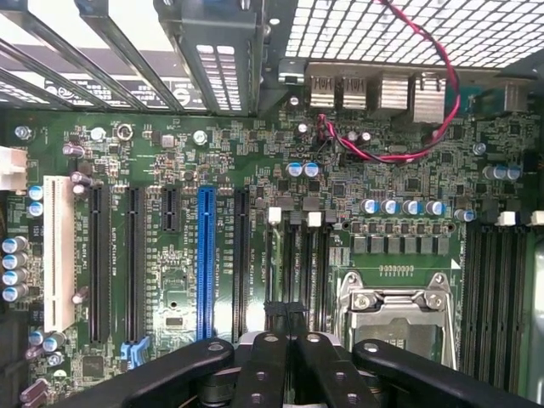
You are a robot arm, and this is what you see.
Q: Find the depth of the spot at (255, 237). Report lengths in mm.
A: 200 millimeters
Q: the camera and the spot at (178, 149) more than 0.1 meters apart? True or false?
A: true
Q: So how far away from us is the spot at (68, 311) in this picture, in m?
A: 0.188 meters
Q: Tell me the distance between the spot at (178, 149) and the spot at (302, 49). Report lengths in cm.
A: 9.0 centimeters
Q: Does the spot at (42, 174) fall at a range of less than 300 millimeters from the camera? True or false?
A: true
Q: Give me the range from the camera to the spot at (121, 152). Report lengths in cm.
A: 19.4 centimeters
